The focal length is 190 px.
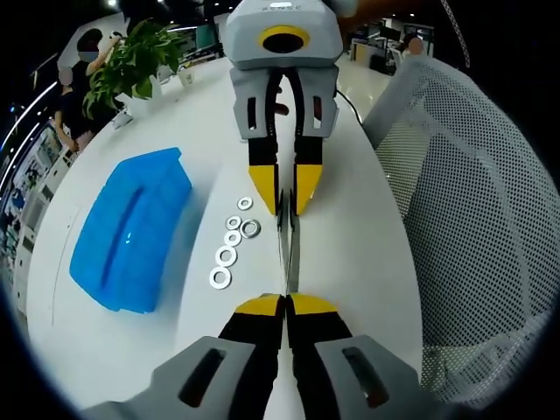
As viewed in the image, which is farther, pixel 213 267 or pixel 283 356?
pixel 213 267

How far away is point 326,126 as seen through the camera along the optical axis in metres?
0.130

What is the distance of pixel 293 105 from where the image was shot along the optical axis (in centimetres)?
30.8

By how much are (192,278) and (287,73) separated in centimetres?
19.3

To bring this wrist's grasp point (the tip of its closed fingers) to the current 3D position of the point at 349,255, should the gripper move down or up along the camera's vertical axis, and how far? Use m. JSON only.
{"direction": "up", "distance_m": 0.021}

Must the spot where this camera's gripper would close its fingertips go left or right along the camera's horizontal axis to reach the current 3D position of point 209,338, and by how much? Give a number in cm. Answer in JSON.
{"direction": "left", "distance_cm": 3.2}

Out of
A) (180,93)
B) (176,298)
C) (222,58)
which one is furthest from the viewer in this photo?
(222,58)

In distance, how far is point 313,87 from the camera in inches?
4.60

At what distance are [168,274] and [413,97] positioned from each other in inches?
14.28

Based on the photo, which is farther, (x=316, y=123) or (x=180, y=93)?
(x=180, y=93)

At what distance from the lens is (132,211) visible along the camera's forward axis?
185 millimetres

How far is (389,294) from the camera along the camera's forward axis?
0.392ft

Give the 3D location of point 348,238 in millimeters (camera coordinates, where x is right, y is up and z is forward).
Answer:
(57, -24, 152)

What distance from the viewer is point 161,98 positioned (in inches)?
20.87

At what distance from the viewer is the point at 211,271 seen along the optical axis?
0.142 m

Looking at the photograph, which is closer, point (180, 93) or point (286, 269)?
point (286, 269)

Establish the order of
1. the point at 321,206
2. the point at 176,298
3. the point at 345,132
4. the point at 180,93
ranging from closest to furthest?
the point at 176,298 < the point at 321,206 < the point at 345,132 < the point at 180,93

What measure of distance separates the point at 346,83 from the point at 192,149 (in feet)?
10.354

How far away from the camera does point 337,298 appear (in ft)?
0.407

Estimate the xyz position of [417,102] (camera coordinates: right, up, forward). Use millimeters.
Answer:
(187, 150, 173)

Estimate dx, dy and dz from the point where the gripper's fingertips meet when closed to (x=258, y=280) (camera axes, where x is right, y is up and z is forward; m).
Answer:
(-0.023, 0.003, 0.022)

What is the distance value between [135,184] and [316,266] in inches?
10.13

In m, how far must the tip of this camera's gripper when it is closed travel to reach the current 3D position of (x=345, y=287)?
0.046

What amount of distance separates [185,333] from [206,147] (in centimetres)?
24.2

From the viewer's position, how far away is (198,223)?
0.171 m

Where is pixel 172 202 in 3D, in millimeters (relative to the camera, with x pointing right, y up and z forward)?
(-110, 8, 160)

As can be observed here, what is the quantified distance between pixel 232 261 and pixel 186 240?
0.055 m
